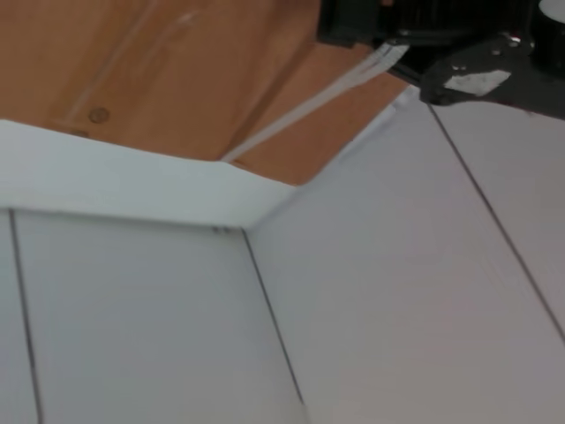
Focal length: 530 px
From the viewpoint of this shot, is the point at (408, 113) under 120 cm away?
Yes.
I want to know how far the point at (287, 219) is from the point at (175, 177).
27.2 cm.
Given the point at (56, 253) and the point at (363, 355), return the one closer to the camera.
The point at (56, 253).
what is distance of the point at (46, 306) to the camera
65.0 cm.
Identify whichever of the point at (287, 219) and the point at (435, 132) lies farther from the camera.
The point at (287, 219).
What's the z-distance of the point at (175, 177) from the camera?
74.6 cm.
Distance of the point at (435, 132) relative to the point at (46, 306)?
58.9 cm.
